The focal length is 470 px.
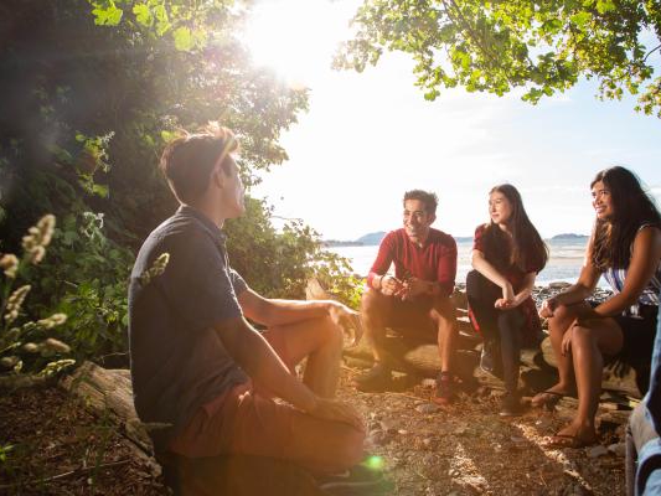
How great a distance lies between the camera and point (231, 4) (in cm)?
533

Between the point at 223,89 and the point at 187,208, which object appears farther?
the point at 223,89

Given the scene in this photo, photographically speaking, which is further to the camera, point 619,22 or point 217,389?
point 619,22

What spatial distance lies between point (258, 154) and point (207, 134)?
209 inches

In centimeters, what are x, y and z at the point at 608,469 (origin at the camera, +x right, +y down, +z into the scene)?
(182, 145, 308)

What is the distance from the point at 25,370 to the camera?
123 inches

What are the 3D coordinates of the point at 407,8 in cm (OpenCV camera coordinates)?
(99, -308, 602)

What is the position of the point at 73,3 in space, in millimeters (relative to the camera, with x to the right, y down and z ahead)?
(-2785, -2655, 5059)

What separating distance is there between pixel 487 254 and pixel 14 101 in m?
4.83

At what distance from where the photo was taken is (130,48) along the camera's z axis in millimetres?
5596

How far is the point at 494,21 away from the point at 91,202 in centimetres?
511

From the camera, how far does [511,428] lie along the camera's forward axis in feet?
12.8

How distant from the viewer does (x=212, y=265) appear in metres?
1.88

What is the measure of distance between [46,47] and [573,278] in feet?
71.5

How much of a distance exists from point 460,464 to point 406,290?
204 centimetres

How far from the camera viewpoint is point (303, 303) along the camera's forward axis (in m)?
2.88

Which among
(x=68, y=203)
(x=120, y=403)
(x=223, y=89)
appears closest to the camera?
(x=120, y=403)

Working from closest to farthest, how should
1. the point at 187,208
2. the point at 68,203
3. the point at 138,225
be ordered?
the point at 187,208, the point at 68,203, the point at 138,225

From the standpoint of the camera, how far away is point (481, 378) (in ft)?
15.7

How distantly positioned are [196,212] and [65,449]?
4.76ft

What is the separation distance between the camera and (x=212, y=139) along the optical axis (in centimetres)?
228

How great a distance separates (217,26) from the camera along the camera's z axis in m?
5.63

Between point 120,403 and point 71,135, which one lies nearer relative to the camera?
point 120,403
